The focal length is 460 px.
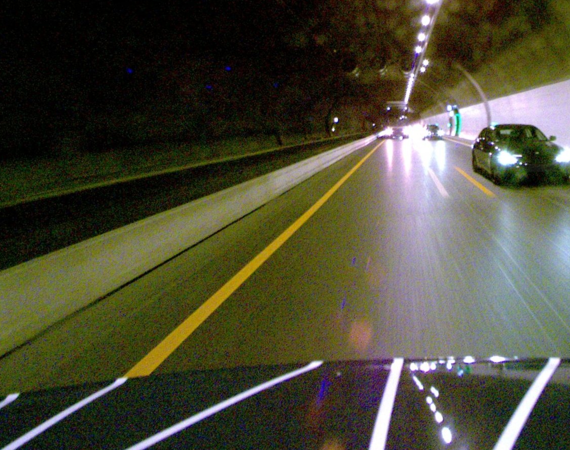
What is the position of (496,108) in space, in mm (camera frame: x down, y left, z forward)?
(-7431, -13888, 27813)

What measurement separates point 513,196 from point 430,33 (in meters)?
19.3

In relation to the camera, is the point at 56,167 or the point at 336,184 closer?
the point at 336,184

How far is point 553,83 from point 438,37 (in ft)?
38.0

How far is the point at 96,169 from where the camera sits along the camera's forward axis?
17157mm

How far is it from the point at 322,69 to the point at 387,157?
21.8m

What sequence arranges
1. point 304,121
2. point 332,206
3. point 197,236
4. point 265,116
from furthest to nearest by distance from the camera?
point 304,121
point 265,116
point 332,206
point 197,236

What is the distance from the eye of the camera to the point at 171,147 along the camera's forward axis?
72.2 ft

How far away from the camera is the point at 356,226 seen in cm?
770

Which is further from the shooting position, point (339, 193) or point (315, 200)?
point (339, 193)

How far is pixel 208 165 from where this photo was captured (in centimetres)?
2169

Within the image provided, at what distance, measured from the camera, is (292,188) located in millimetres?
11633

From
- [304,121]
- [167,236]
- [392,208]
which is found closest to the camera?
[167,236]

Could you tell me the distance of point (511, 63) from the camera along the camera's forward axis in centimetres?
1951

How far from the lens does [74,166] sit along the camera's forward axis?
16.2m

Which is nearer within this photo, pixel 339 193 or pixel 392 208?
pixel 392 208

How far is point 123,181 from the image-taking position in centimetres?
1644

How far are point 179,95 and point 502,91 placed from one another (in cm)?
1764

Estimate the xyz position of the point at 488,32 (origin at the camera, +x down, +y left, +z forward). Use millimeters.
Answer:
(-8616, -9159, 18655)

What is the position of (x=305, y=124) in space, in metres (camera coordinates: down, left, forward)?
(-10.42, -2.09, 48.72)

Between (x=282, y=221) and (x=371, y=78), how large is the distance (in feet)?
187

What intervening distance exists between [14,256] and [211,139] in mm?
18969

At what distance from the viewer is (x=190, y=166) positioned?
20648 mm
